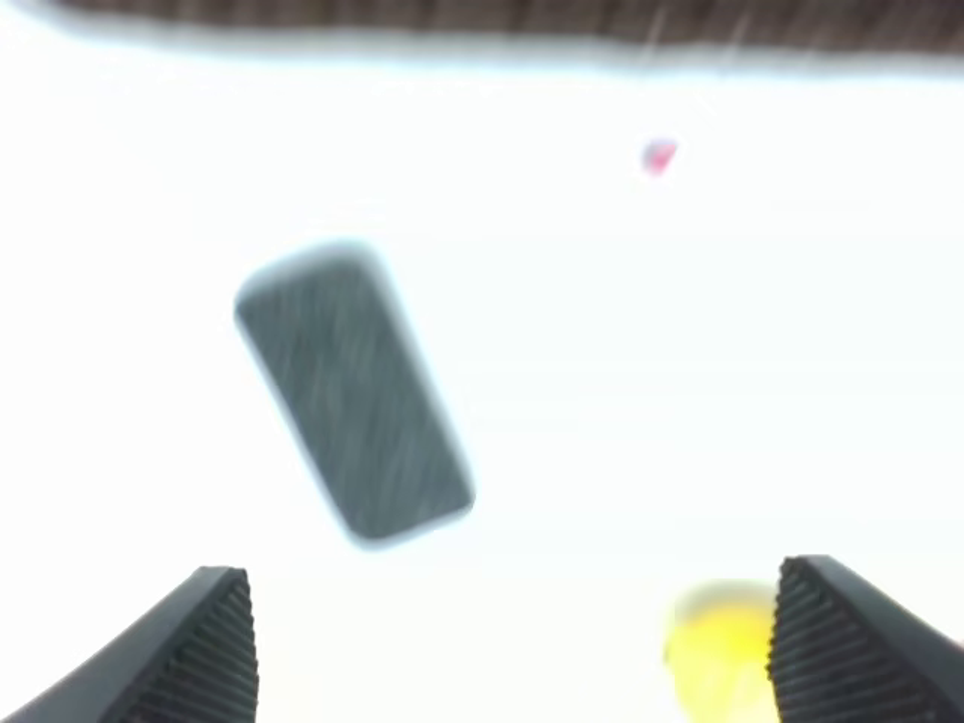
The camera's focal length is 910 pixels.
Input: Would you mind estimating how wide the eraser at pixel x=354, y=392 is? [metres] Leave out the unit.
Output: 0.046
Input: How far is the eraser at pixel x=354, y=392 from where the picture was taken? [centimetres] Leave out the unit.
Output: 30.9
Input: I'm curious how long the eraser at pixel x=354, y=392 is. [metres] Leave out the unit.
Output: 0.103
